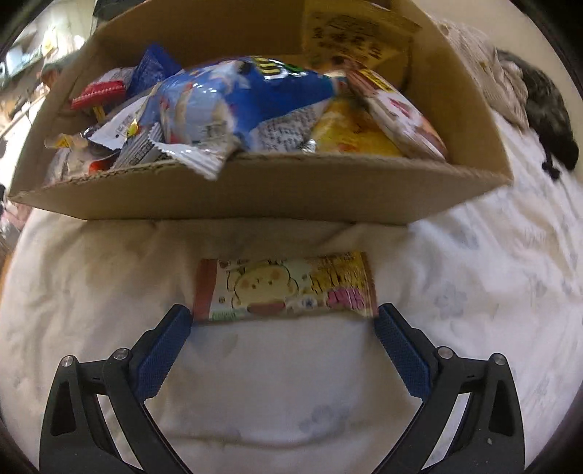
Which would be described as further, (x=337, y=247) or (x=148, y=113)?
(x=337, y=247)

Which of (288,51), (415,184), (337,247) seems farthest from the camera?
(288,51)

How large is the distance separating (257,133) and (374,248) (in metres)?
0.083

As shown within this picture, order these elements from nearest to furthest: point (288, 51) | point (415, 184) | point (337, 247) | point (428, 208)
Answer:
point (415, 184)
point (428, 208)
point (337, 247)
point (288, 51)

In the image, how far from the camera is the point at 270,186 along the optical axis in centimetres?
7.2

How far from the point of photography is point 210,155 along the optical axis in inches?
1.81

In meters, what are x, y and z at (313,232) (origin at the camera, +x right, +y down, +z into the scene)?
(0.017, -0.005, 0.122)

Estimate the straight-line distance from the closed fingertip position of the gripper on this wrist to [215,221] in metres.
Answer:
0.064

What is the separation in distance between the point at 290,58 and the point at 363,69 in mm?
122

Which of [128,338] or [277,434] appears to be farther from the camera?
[128,338]

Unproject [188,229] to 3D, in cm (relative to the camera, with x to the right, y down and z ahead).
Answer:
(-5.7, -0.8, 12.9)

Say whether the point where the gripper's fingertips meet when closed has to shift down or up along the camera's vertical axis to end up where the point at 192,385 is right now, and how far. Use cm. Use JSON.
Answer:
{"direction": "down", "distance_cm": 2.8}

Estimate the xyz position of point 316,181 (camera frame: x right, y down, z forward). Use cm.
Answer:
(1.0, -1.8, 6.5)

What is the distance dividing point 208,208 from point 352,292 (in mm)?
79

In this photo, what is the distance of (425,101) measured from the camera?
0.300 ft

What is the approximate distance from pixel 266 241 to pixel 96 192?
89 mm

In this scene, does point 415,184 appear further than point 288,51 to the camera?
No

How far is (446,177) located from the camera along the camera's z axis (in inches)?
2.08

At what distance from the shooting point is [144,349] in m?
0.063

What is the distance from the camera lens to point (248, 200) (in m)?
0.090

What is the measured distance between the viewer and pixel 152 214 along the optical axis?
11.7 centimetres

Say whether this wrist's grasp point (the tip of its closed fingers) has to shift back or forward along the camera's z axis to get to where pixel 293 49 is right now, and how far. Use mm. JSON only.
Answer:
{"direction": "forward", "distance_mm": 29}

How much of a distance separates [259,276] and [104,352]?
104mm

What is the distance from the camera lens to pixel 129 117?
79mm

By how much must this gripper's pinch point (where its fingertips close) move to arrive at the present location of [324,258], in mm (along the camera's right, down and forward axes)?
(20, -29, -18)

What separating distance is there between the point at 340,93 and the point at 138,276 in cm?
15.1

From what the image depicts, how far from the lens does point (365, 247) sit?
0.377 feet
